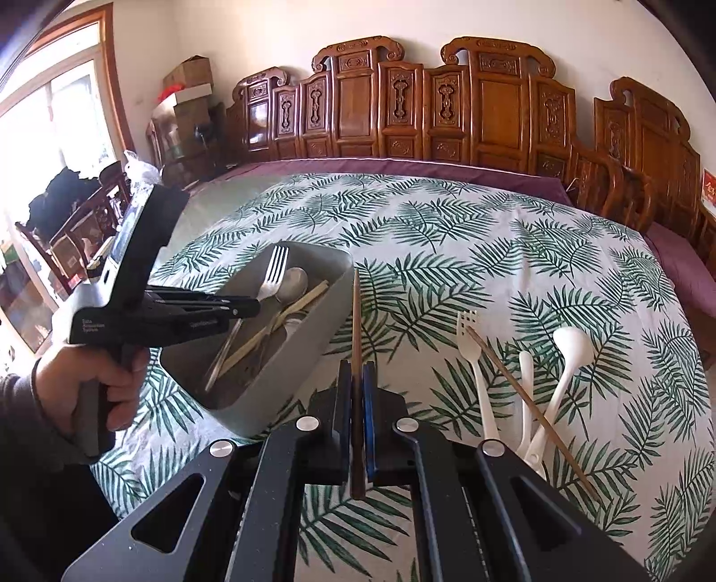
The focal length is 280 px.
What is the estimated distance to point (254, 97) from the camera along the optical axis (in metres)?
1.354

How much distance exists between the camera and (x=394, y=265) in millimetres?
358

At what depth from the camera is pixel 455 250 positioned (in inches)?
14.50

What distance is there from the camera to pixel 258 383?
187 millimetres

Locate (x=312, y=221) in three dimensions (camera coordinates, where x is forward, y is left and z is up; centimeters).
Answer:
(48.7, 8.1, 14.8)

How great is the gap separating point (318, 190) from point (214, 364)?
48.3 centimetres

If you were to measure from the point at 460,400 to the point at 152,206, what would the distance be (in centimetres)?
27.0

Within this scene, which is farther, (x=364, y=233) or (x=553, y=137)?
(x=553, y=137)

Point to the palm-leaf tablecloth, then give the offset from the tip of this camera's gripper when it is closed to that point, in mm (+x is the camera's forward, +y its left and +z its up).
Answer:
[447,233], offset (277, -142, 145)

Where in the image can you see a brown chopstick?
(355, 323)

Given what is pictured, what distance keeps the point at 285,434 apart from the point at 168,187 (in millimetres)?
161

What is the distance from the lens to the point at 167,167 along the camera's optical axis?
51.88 inches

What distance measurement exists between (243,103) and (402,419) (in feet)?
6.860

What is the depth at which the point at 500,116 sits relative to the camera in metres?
0.863

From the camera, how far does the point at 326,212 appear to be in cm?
50.9

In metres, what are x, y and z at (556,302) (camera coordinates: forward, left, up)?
(0.272, -0.243, 0.000)

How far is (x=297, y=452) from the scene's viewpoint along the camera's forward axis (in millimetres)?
69

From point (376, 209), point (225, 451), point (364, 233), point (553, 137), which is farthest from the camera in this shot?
point (553, 137)

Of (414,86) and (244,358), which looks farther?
(414,86)

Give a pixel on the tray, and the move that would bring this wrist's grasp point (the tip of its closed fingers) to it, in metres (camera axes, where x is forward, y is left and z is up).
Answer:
[313, 349], offset (0.119, 0.041, -0.007)

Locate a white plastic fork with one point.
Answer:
(475, 357)
